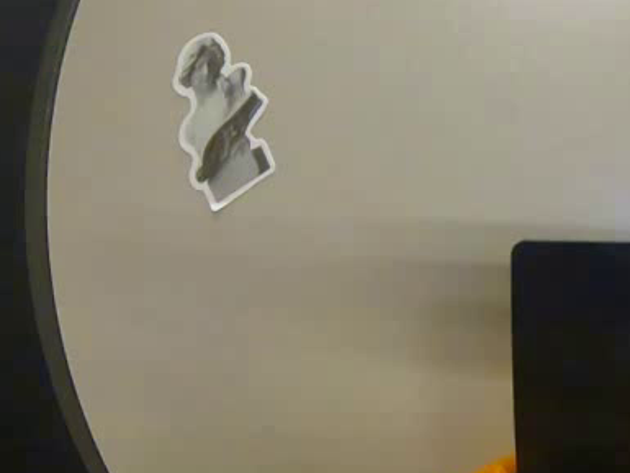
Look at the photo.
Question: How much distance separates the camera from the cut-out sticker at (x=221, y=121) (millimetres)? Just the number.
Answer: 174

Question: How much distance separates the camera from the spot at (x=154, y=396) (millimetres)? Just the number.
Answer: 199

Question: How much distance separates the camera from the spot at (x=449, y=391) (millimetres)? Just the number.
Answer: 151

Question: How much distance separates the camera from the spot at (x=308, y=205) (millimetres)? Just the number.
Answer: 164

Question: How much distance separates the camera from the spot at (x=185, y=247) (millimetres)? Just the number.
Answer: 184

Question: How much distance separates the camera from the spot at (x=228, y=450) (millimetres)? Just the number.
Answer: 188

